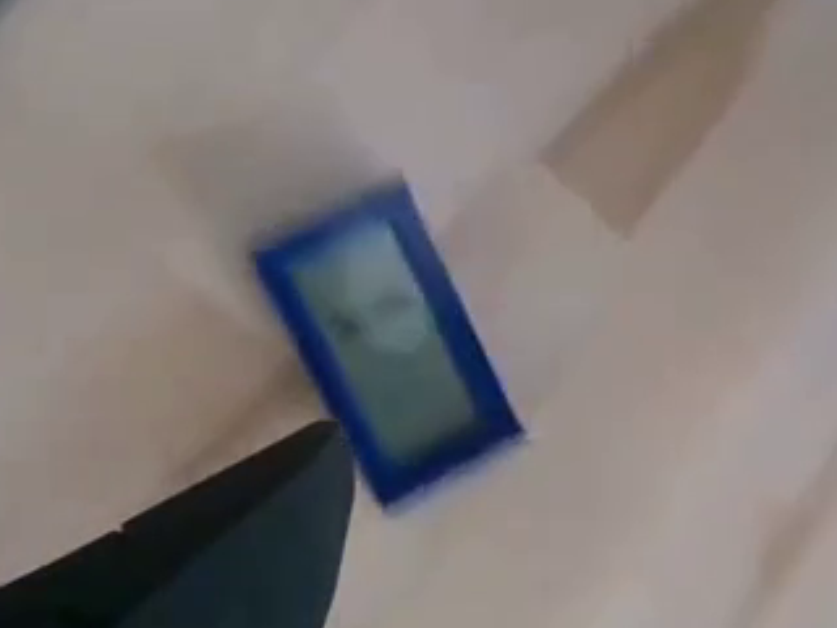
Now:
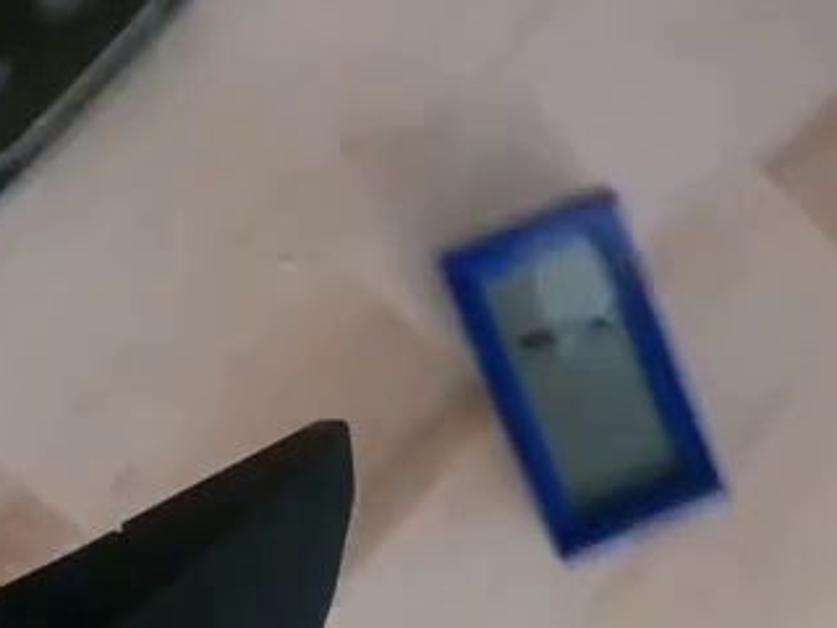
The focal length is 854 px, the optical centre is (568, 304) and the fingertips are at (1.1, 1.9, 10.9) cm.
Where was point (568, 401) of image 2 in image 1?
[382, 374]
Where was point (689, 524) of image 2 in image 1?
[496, 470]
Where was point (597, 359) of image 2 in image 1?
[406, 336]
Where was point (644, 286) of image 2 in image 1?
[442, 268]
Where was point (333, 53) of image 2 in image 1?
[137, 65]
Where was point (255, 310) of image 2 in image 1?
[76, 311]
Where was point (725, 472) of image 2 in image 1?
[523, 421]
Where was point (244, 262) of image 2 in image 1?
[62, 266]
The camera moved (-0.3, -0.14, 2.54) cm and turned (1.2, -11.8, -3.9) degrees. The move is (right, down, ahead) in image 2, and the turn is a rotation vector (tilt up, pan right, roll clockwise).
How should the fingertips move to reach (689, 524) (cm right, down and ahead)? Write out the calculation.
Match in image 1: (496, 470)
Lens distortion: small
Corrected for the turn = (496, 470) rotated by (-1.2, 11.8, 3.9) degrees = (661, 490)
Disparity in y = 490 - 524 = -34 px
Pixels from centre = 490 - 304 = 186 px
Depth = (focal length * move down - pixels from centre * move ahead) / disparity = (854 * (-0.14) - 186 * 2.54) / (-34) = (-119.56 - 472.44) / (-34) = -592 / (-34) = 17.4 cm
Right of the camera = (x - centre x) * depth / focal length = (689 - 568) * 17.4 / 854 = 2.5 cm
Down from the camera = (y - centre y) * depth / focal length = (524 - 304) * 17.4 / 854 = 4.5 cm
From the fingertips = (right, down, depth) - fingertips = (2.5, 4.5, 17.4) - (1.1, 1.9, 10.9) = (1.4, 2.6, 6.5) cm
Is that point where the fingertips would close? no
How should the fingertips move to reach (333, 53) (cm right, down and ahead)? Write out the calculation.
Match in image 1: (137, 65)
Lens distortion: small
Corrected for the turn = (137, 65) rotated by (-1.2, 11.8, 3.9) degrees = (356, 80)
Disparity in y = 80 - 53 = 27 px
Pixels from centre = 80 - 304 = -224 px
Depth = (focal length * move down - pixels from centre * move ahead) / disparity = (854 * (-0.14) - (-224) * 2.54) / 27 = (-119.56 - (-568.96)) / 27 = 449.4 / 27 = 16.6 cm
Right of the camera = (x - centre x) * depth / focal length = (333 - 568) * 16.6 / 854 = -4.6 cm
Down from the camera = (y - centre y) * depth / focal length = (53 - 304) * 16.6 / 854 = -4.9 cm
From the fingertips = (right, down, depth) - fingertips = (-4.6, -4.9, 16.6) - (1.1, 1.9, 10.9) = (-5.7, -6.8, 5.7) cm
Is that point where the fingertips would close? no
